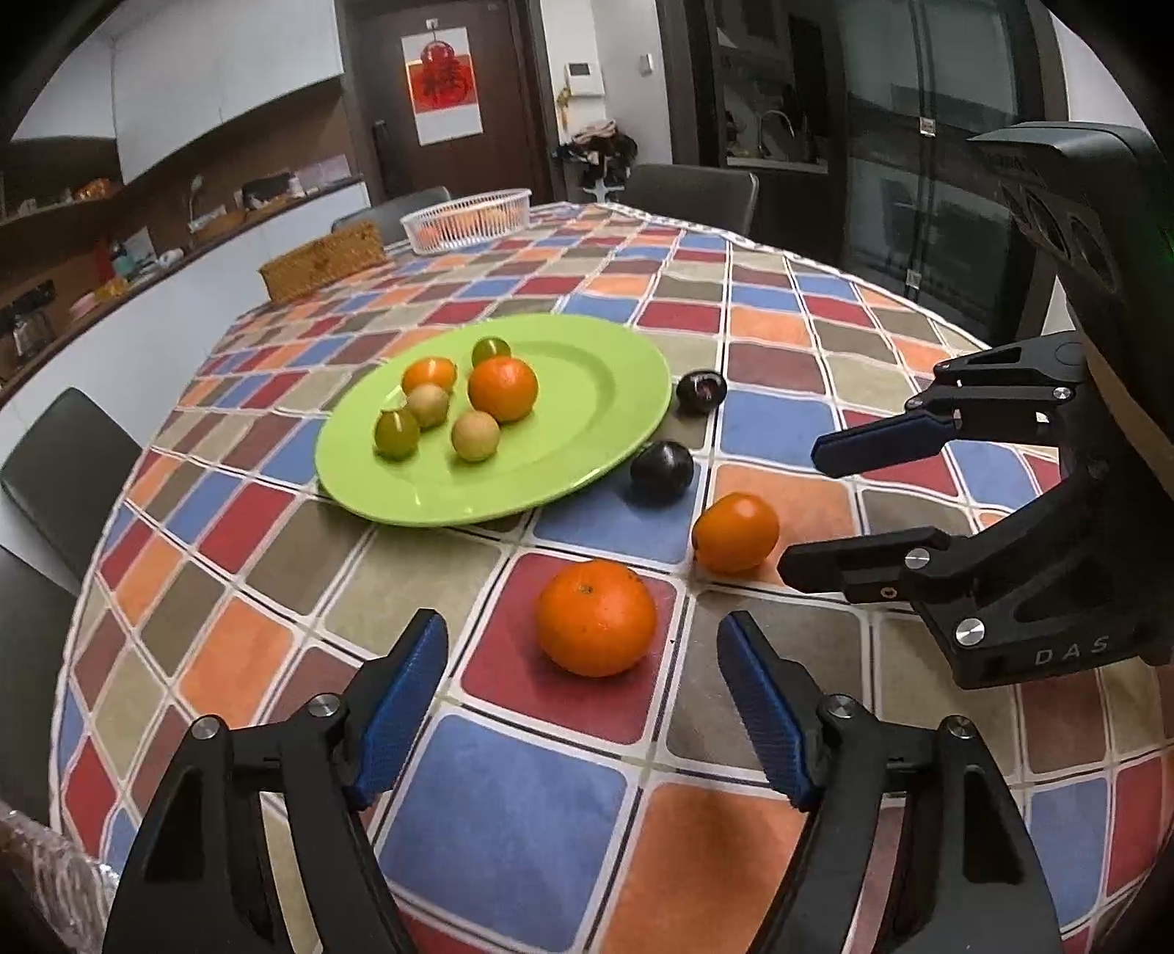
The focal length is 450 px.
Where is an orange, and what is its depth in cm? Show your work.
Pixel: (596, 610)
Opposite edges: (537, 618), (656, 618)
Span in the image = 656 - 537 = 119 px
Real span ≈ 3.7 cm
Distance = focal length · real span / span in the image = 450 · 3.7 / 119 = 14.0 cm
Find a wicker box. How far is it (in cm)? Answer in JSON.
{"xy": [352, 249], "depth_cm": 68.4}
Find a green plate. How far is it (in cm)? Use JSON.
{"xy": [605, 385], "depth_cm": 26.5}
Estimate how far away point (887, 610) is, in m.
0.146
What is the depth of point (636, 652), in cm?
13.3
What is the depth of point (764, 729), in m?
0.079
